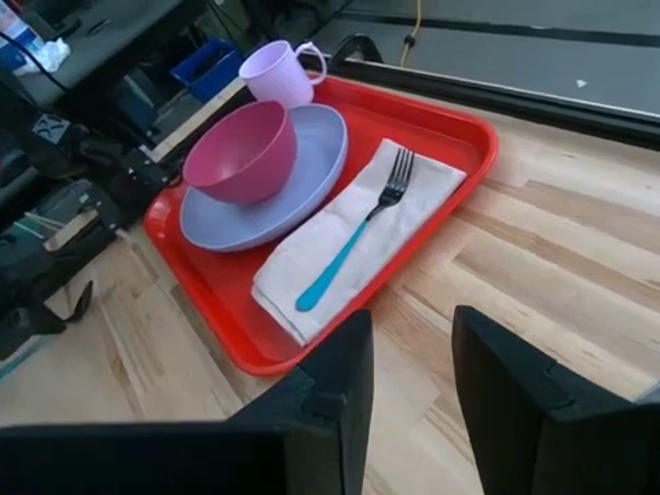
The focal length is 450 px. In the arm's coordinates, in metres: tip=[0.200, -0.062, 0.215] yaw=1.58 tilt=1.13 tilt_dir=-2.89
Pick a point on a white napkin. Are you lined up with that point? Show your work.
White napkin: pixel (300, 259)
Spot straight below the gripper: below the picture
Gap right in the picture ≈ -0.198 m
Gap up in the picture ≈ 0.242 m
Picture right, in the arm's axes = (cos(yaw), sin(yaw)) = (cos(1.58), sin(1.58)) = (-0.009, 1.000)
Picture up, in the arm's axes = (-sin(yaw), cos(yaw)) = (-1.000, -0.009)
Move = gap right × picture right + gap up × picture up = -0.198 × (-0.009, 1.000) + 0.242 × (-1.000, -0.009) = (-0.240, -0.200) m
Target = tip + move = (0.200, -0.062) + (-0.240, -0.200) = (-0.040, -0.262) m
Distance to move = √((-0.240)² + (-0.200)²) = 0.312 m
Lined up (within 0.02 m)? 0.312 ≥ 0.02, so no
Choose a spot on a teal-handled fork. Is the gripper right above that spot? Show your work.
Teal-handled fork: pixel (402, 172)
Spot straight below the gripper: below the picture
Gap right in the picture ≈ -0.080 m
Gap up in the picture ≈ 0.326 m
Picture right, in the arm's axes = (cos(yaw), sin(yaw)) = (cos(1.58), sin(1.58)) = (-0.009, 1.000)
Picture up, in the arm's axes = (-sin(yaw), cos(yaw)) = (-1.000, -0.009)
Move = gap right × picture right + gap up × picture up = -0.080 × (-0.009, 1.000) + 0.326 × (-1.000, -0.009) = (-0.325, -0.083) m
Target = tip + move = (0.200, -0.062) + (-0.325, -0.083) = (-0.125, -0.145) m
Distance to move = √((-0.325)² + (-0.083)²) = 0.335 m
Lined up (within 0.02 m)? 0.335 ≥ 0.02, so no
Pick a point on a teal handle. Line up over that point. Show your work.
Teal handle: pixel (307, 301)
Spot straight below the gripper: below the picture
Gap right in the picture ≈ -0.186 m
Gap up in the picture ≈ 0.189 m
Picture right, in the arm's axes = (cos(yaw), sin(yaw)) = (cos(1.58), sin(1.58)) = (-0.009, 1.000)
Picture up, in the arm's axes = (-sin(yaw), cos(yaw)) = (-1.000, -0.009)
Move = gap right × picture right + gap up × picture up = -0.186 × (-0.009, 1.000) + 0.189 × (-1.000, -0.009) = (-0.187, -0.188) m
Target = tip + move = (0.200, -0.062) + (-0.187, -0.188) = (0.013, -0.250) m
Distance to move = √((-0.187)² + (-0.188)²) = 0.265 m
Lined up already (within 0.02 m)? 0.265 ≥ 0.02, so no
